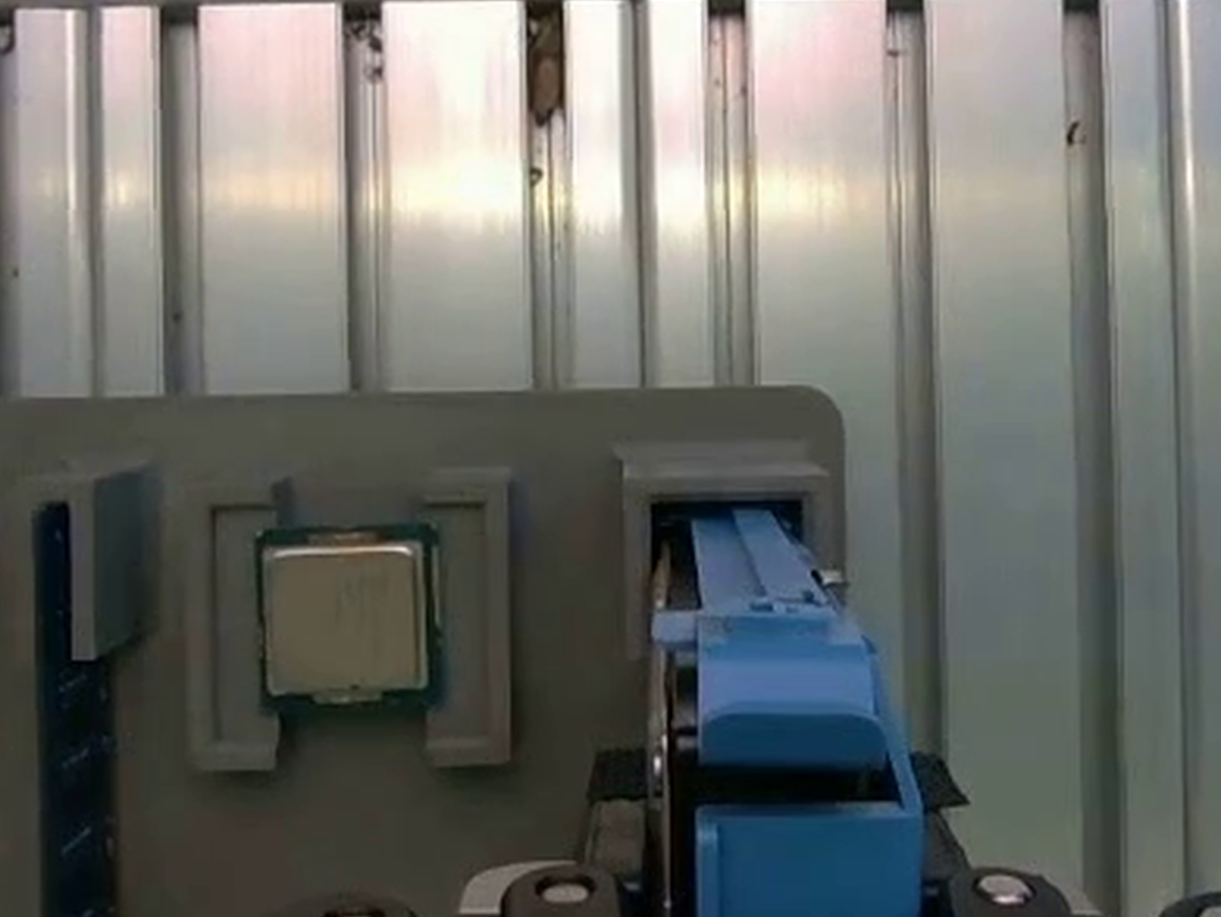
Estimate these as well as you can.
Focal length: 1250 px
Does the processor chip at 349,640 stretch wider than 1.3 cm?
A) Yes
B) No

A) Yes

